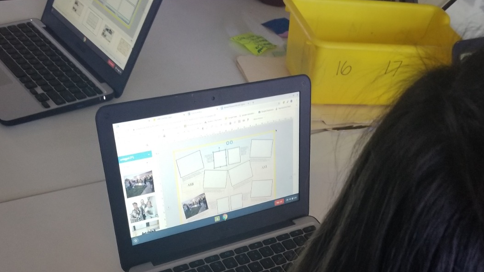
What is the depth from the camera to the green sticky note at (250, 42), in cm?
116.3
